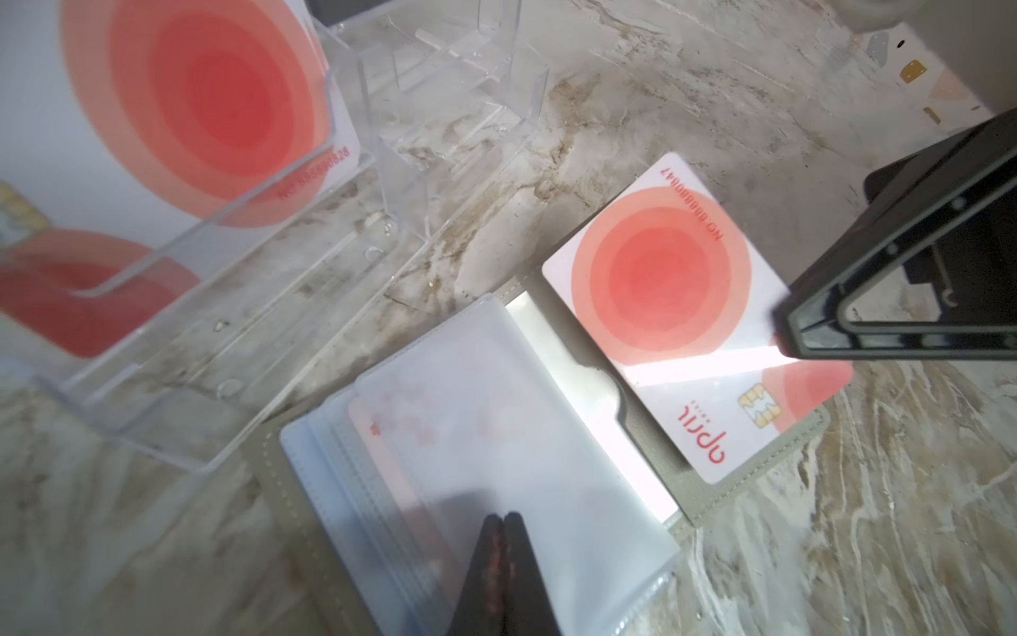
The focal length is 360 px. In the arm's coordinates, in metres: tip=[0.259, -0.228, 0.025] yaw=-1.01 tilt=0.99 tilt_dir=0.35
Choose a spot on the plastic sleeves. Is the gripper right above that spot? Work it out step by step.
Plastic sleeves: pixel (496, 418)
Going straight down, the gripper lands at: (487, 532)
Offset right in the image ~ -0.002 m
Offset up in the image ~ 0.029 m
Image right, in the arm's axes = (cos(yaw), sin(yaw)) = (cos(-1.01), sin(-1.01)) = (0.532, -0.847)
Image up, in the arm's axes = (-sin(yaw), cos(yaw)) = (0.847, 0.532)
Move = offset right * image right + offset up * image up = -0.002 * (0.532, -0.847) + 0.029 * (0.847, 0.532) = (0.023, 0.017) m
Target = tip + move = (0.259, -0.228) + (0.023, 0.017) = (0.282, -0.211) m
Length of the move = sqrt(0.023**2 + 0.017**2) = 0.029 m
Lined up (within 0.02 m)? 0.029 >= 0.02, so no
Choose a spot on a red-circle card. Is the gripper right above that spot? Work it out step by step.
Red-circle card: pixel (661, 276)
Going straight down, the gripper lands at: (487, 532)
Offset right in the image ~ 0.043 m
Offset up in the image ~ 0.066 m
Image right, in the arm's axes = (cos(yaw), sin(yaw)) = (cos(-1.01), sin(-1.01)) = (0.532, -0.847)
Image up, in the arm's axes = (-sin(yaw), cos(yaw)) = (0.847, 0.532)
Move = offset right * image right + offset up * image up = 0.043 * (0.532, -0.847) + 0.066 * (0.847, 0.532) = (0.079, -0.001) m
Target = tip + move = (0.259, -0.228) + (0.079, -0.001) = (0.338, -0.229) m
Length of the move = sqrt(0.079**2 + (-0.001)**2) = 0.079 m
Lined up (within 0.02 m)? 0.079 >= 0.02, so no
